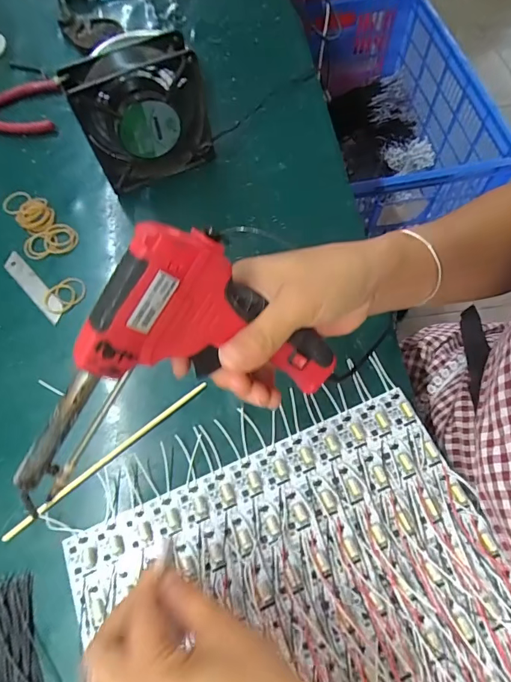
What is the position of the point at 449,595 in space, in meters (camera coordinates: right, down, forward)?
(0.132, 0.174, 0.284)

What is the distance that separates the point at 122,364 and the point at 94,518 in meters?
0.172

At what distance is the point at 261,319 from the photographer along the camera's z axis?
0.229 m

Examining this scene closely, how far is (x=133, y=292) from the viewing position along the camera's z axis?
203 mm

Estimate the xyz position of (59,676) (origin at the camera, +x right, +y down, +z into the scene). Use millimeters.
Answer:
(-133, 228, 284)

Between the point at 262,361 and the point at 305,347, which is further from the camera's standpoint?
the point at 305,347

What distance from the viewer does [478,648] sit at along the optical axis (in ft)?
0.881

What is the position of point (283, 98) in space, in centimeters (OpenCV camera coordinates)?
(3.4, -29.1, 50.2)

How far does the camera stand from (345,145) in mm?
1348

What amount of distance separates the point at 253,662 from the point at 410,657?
0.442 ft

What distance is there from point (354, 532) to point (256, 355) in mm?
170

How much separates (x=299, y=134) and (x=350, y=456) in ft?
1.179

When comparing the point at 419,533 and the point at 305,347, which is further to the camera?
the point at 419,533

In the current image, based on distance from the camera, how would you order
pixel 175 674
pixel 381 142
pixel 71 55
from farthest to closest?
pixel 381 142
pixel 71 55
pixel 175 674

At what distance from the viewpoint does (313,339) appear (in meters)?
0.268

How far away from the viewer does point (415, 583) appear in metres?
0.289

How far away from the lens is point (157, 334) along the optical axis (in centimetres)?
21.9

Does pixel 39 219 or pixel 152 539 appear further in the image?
pixel 39 219

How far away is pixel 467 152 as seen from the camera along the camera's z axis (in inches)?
38.99

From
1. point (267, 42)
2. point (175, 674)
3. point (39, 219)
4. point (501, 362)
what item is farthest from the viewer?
point (267, 42)

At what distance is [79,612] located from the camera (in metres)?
0.298

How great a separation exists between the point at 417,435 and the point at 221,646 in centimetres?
21.0

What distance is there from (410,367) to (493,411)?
212mm
